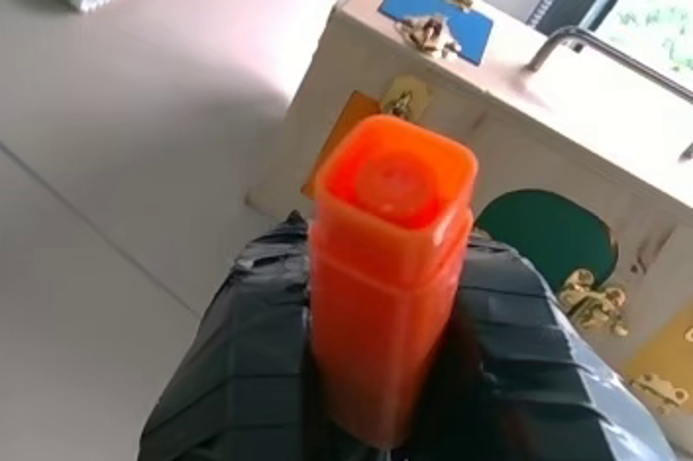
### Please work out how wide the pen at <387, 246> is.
Maybe 1.3 centimeters.

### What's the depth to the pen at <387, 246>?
Estimated at 6.1 centimeters.

